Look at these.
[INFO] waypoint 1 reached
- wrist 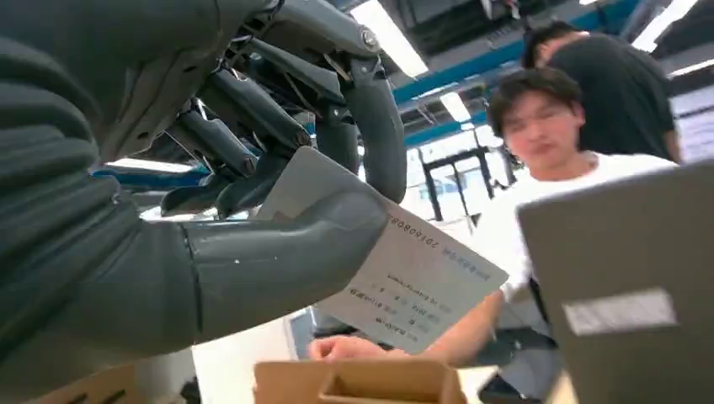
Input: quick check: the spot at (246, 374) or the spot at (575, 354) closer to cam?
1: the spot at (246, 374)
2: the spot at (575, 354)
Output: 2
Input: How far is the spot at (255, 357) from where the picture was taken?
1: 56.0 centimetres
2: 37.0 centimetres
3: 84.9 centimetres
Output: 1
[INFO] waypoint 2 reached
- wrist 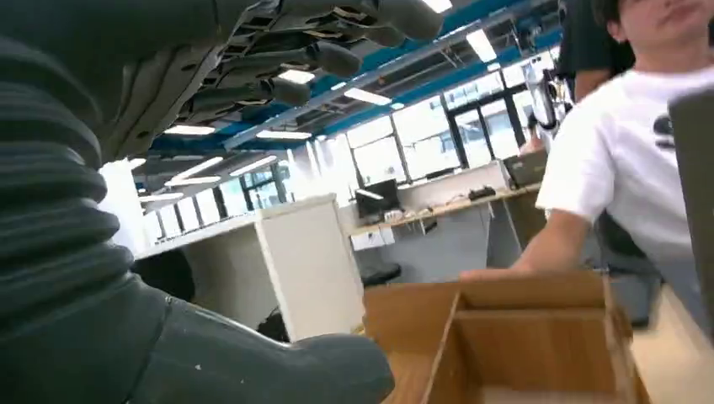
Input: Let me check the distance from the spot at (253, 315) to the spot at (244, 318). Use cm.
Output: 2.4 centimetres
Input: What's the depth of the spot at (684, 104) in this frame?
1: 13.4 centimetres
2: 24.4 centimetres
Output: 2
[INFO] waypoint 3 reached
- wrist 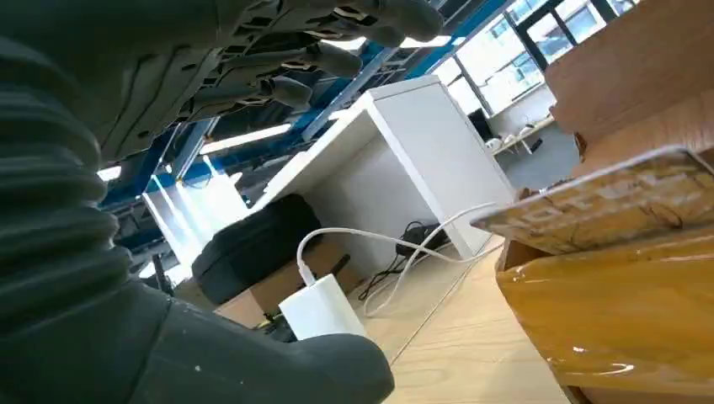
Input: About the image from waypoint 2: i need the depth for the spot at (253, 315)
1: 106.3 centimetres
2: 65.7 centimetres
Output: 2
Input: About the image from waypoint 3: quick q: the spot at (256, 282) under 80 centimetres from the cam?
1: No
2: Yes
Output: 2
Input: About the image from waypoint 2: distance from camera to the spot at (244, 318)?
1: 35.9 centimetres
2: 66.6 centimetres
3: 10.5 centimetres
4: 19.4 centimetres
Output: 2
